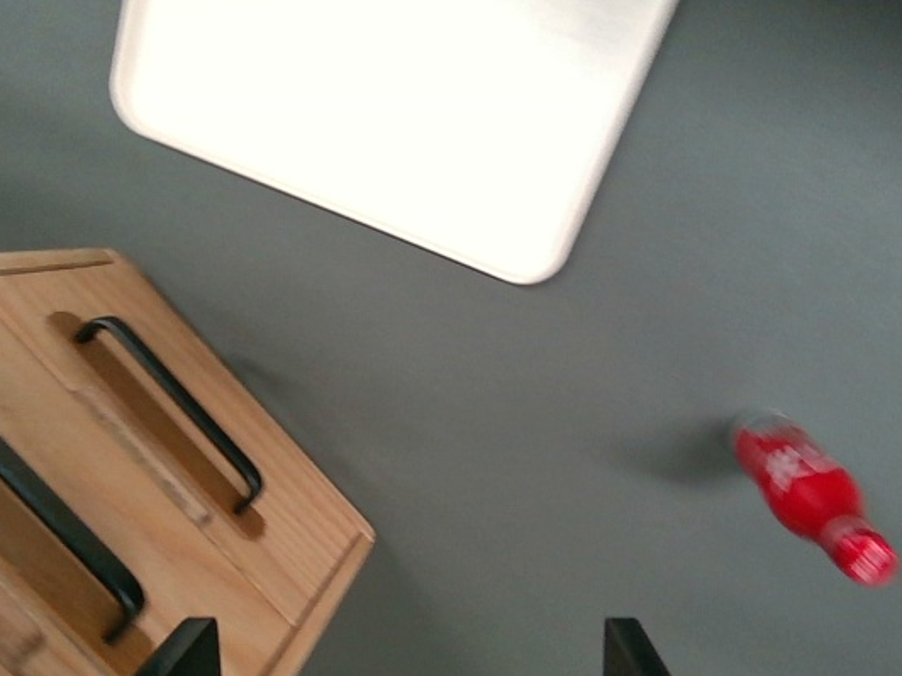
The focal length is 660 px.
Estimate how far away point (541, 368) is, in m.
0.54
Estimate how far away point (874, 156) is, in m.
0.45
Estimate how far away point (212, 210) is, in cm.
54.2
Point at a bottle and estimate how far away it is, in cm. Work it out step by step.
Position in the image: (807, 490)
Opposite edges: (786, 526), (844, 469)
Size in the image = sqrt((844 - 786)^2 + (526 - 469)^2) = 81 px
True size: about 5.2 cm
Depth = focal length * true size / size in the image = 660 * 5.2 / 81 = 42.4 cm
